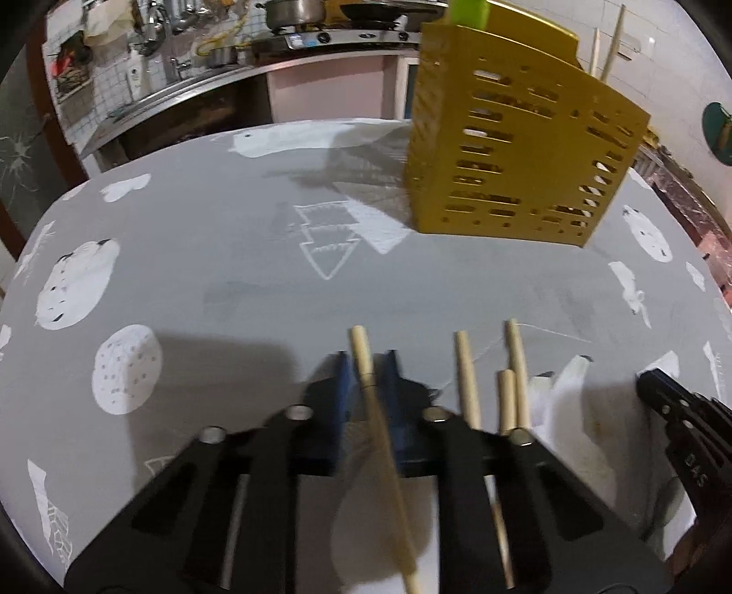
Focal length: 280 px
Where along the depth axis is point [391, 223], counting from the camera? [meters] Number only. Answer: 0.180
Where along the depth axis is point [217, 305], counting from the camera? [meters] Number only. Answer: 0.139
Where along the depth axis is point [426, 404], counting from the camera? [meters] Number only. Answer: 0.087
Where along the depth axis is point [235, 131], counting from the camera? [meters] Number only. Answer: 0.252
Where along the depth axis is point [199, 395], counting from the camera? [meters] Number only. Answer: 0.111
